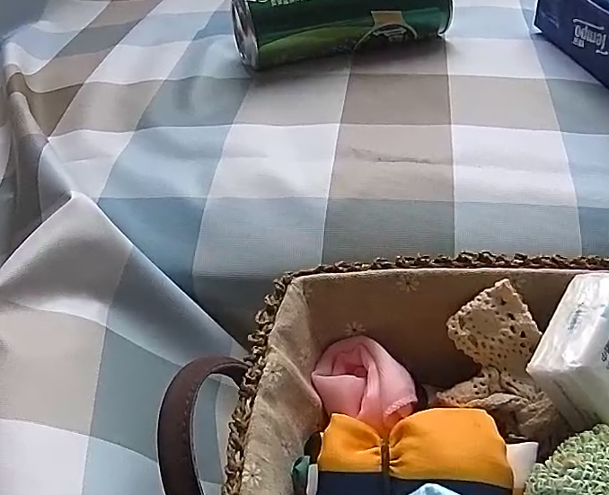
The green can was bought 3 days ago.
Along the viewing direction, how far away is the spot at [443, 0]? 0.435 m.
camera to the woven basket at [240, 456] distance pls 0.234 m.
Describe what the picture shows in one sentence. A lined basket holding colourful cloth items and a white packet sits on a checked tablecloth, with a green can and a blue pack behind it.
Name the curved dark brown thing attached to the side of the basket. A handle.
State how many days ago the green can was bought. The green can was bought 3 days ago.
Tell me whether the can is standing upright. No, it's on its side.
